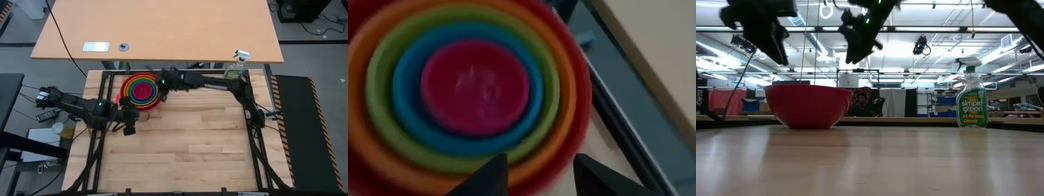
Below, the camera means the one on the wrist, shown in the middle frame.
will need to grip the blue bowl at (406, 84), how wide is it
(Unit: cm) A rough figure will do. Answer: 15 centimeters.
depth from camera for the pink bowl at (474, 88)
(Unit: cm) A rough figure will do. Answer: 27 centimeters.
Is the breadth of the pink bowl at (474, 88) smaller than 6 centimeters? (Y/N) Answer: N.
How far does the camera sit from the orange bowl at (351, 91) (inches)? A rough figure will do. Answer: 8 inches.
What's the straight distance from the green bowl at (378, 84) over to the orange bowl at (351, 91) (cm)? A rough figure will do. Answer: 2 centimeters.
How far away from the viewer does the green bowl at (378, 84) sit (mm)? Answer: 225 millimeters.
